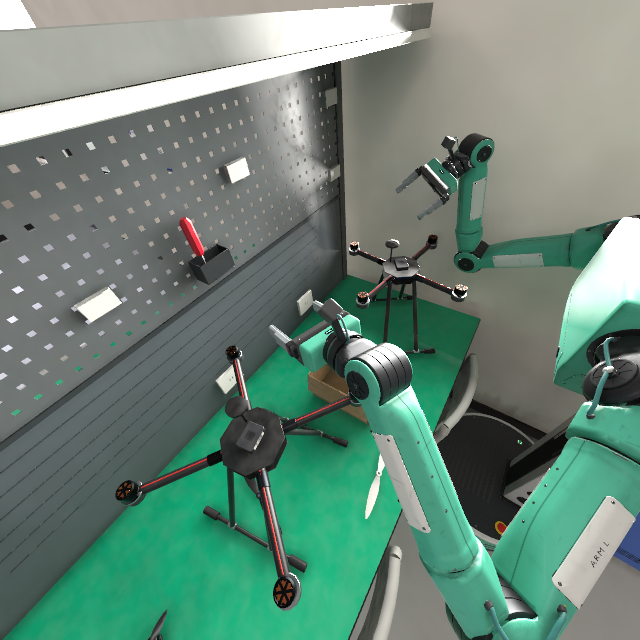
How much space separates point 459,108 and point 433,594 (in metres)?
1.944

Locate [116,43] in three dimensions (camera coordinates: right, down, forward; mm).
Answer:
(-198, -269, 263)

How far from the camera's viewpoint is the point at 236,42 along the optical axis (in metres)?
0.352

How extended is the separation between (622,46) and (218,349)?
1.325m

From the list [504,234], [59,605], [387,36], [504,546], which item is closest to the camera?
[504,546]

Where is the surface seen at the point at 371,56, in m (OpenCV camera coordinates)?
(0.173, -0.885, 0.910)

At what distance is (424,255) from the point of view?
1.271 m

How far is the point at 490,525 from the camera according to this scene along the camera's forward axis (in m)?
1.155

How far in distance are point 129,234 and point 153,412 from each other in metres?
0.521

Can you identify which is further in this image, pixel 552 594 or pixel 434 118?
pixel 434 118

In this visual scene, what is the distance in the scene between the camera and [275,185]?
0.879m

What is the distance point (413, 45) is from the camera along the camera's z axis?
2.735 ft

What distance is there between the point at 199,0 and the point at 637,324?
179.9 cm

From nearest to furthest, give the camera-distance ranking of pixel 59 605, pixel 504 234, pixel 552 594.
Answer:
pixel 552 594 → pixel 59 605 → pixel 504 234

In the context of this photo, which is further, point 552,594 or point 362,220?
point 362,220

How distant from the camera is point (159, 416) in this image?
32.92 inches

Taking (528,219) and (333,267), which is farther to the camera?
(333,267)

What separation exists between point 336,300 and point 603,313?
1.036 meters

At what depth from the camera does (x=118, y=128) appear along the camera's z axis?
51.2 centimetres

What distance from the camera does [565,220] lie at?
89.3 cm

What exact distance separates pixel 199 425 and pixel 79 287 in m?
0.642

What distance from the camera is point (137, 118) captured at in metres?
0.529

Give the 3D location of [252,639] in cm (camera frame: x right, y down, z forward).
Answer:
(-16.1, 76.4, 64.8)
